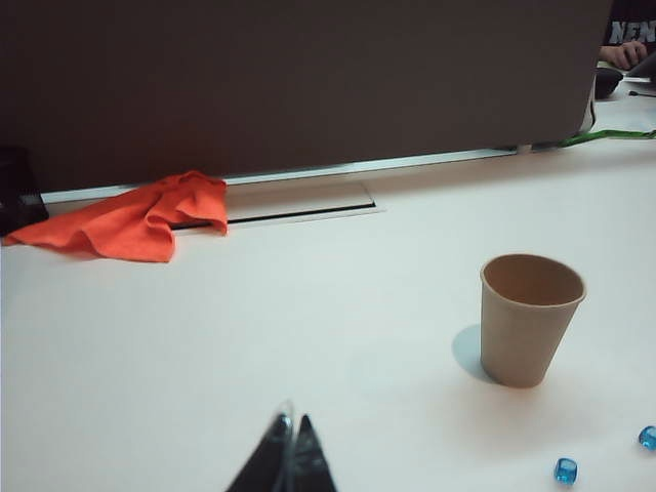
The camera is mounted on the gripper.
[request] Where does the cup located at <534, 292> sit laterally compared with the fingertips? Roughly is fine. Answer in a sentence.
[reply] The side-to-side move that centers the gripper on the cup located at <534, 292> is 0.17 metres right.
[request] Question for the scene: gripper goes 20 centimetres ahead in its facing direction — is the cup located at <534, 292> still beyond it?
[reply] Yes.
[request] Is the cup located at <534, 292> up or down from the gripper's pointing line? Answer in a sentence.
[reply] In the gripper's own frame, pointing straight at the cup located at <534, 292> requires the gripper to move down.
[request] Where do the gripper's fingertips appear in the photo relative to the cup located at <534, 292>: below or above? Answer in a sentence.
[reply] In the photo, the gripper's fingertips are below the cup located at <534, 292>.
